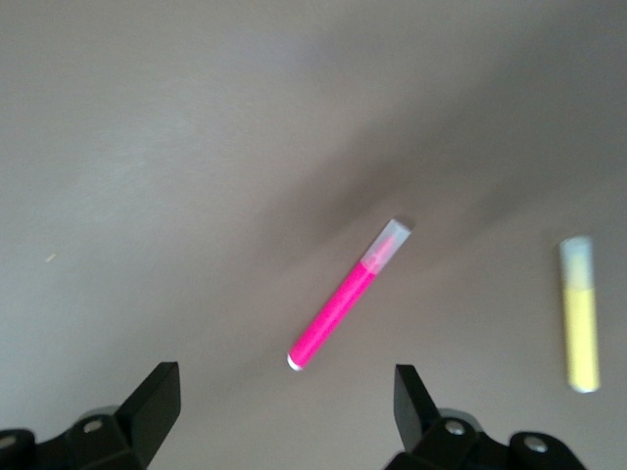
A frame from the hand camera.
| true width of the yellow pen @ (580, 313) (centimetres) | 2.6 |
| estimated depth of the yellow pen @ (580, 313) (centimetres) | 27.3 |
